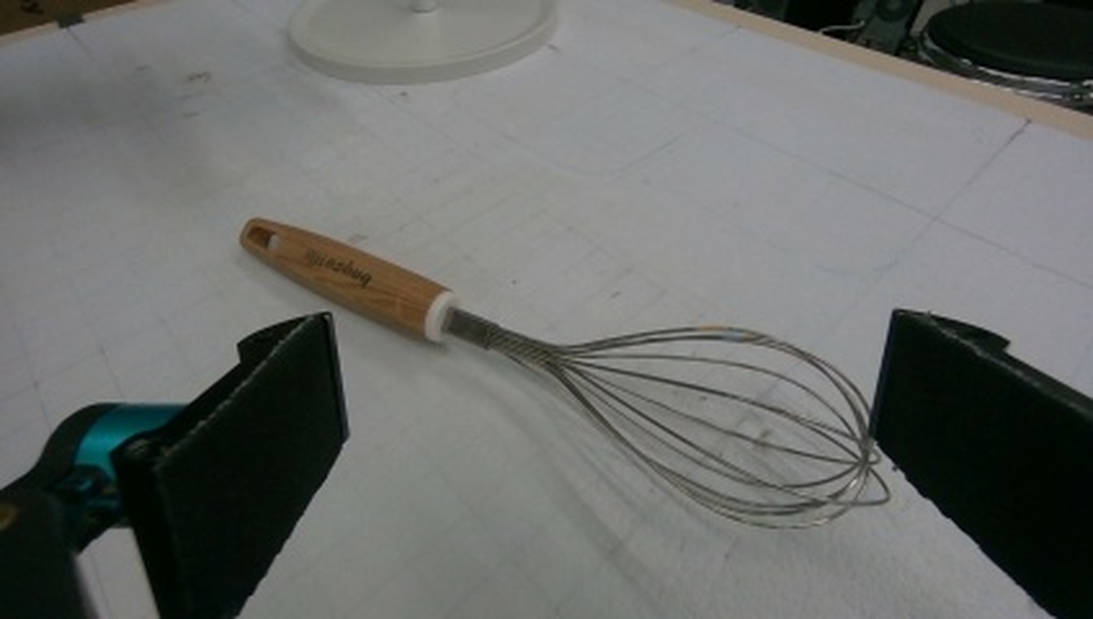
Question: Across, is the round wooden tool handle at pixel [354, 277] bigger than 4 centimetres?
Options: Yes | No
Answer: No

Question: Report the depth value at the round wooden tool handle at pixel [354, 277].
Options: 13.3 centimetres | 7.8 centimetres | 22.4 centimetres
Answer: 22.4 centimetres

